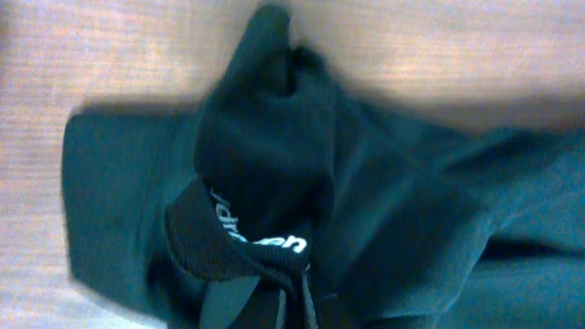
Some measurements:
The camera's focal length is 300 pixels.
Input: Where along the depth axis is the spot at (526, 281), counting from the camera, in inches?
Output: 9.0 in
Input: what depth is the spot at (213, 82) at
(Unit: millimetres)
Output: 204 mm
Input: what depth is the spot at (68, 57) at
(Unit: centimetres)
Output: 19.2 cm
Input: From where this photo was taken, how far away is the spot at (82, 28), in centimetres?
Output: 19.2 cm
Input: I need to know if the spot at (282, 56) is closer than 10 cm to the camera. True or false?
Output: false
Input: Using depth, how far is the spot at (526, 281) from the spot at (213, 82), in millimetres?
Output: 281 mm
